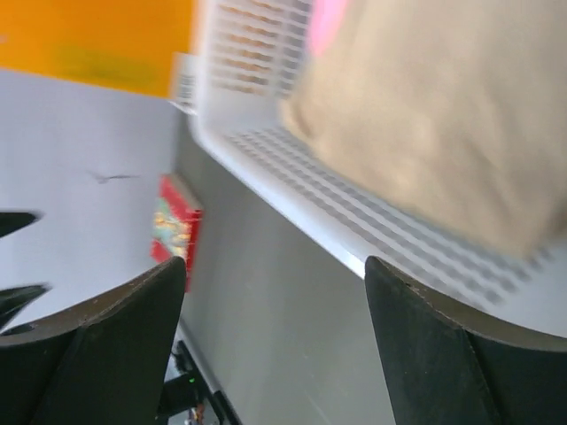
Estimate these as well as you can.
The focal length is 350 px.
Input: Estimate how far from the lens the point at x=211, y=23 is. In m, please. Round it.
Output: 0.31
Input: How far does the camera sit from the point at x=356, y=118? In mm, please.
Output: 269
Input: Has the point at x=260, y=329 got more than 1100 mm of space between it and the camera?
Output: No.
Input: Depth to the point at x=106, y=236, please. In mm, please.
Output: 752
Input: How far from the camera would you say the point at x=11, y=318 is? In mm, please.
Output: 344
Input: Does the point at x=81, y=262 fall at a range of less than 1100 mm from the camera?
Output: Yes.
